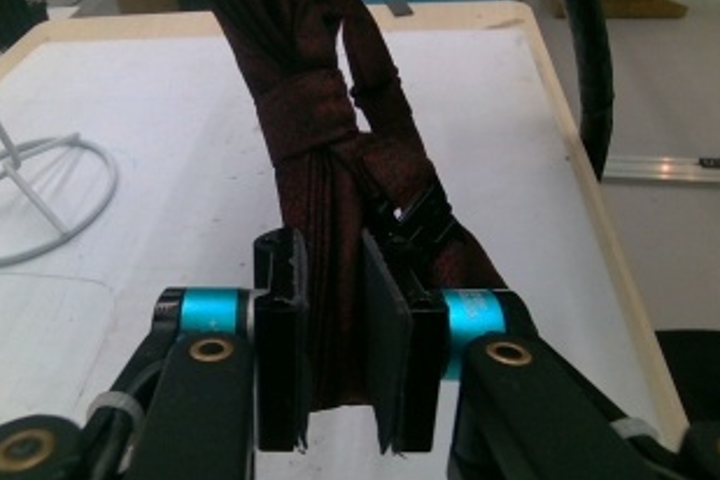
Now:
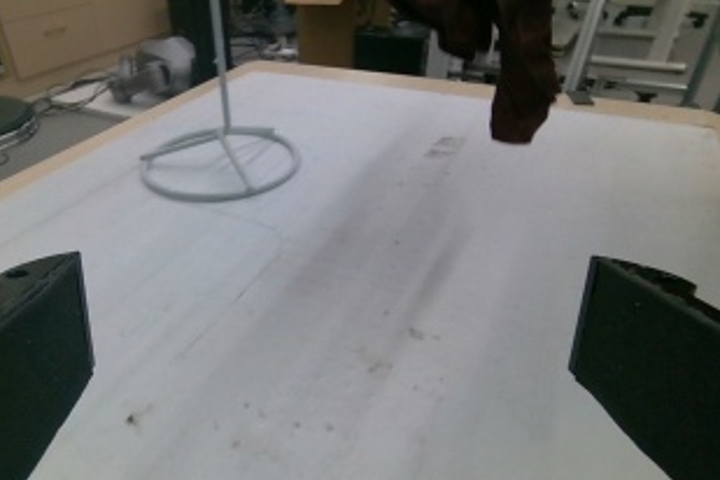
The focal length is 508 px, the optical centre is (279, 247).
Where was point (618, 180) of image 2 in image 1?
[448, 118]
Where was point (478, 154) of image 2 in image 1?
hidden
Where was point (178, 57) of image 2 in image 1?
out of view
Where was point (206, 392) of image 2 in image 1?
out of view
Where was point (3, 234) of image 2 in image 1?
out of view
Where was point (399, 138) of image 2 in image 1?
[223, 111]
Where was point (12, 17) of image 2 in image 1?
out of view
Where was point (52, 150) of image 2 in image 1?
out of view
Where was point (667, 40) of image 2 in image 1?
out of view
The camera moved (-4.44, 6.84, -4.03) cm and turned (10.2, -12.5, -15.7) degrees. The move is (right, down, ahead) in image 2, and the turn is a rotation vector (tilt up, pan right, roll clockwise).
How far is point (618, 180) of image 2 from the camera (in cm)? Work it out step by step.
Match in image 1: (448, 118)
Lens distortion: small
With the camera's turn undone = (448, 118) rotated by (-10.2, 12.5, 15.7) degrees = (596, 272)
Parallax in y = 272 − 180 = 92 px
Pixels from centre = 272 − 247 = 25 px
Depth = (focal length × move down − pixels from centre × move ahead) / parallax = (508 × 6.84 − 25 × (-4.03)) / 92 = (3474.72 − (-100.75)) / 92 = 3575.47 / 92 = 38.9 cm
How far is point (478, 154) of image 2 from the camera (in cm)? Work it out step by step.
Match in image 1: hidden, so can't triangulate
Depth ≈ 43.7 cm
